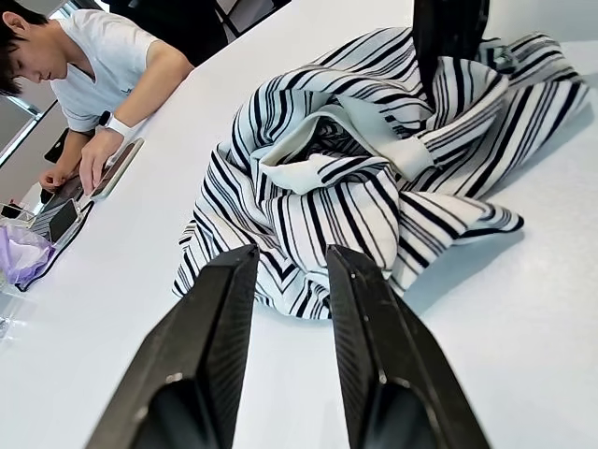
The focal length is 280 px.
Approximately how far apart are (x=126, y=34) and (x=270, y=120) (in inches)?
32.95

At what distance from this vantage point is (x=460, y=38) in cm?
14.4

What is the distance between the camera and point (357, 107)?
6.53 inches

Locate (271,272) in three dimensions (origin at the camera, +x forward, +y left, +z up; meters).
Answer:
(0.188, 0.020, -0.021)

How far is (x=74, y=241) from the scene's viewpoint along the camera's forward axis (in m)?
0.510

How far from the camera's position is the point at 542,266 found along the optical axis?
12.2 centimetres

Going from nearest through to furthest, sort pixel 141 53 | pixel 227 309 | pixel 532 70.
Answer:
pixel 227 309 → pixel 532 70 → pixel 141 53

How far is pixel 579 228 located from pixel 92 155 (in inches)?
32.42

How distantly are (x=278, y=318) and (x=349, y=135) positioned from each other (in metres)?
0.126

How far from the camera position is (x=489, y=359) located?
0.375 feet

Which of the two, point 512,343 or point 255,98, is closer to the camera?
point 512,343

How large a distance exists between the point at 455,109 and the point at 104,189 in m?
0.612

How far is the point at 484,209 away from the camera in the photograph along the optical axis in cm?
13.1

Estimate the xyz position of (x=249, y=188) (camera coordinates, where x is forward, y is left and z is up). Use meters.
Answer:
(0.222, 0.041, 0.041)

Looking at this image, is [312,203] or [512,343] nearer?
[512,343]

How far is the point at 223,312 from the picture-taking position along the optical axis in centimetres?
6.4

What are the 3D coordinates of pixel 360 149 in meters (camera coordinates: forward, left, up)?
(0.181, -0.038, 0.059)

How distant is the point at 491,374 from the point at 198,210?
232mm

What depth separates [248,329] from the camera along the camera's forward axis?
83 millimetres

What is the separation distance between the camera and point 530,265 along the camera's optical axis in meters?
0.125

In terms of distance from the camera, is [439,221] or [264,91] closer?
[439,221]

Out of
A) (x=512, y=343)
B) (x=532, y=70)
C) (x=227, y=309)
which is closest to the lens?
(x=227, y=309)

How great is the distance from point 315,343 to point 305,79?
15.5 cm
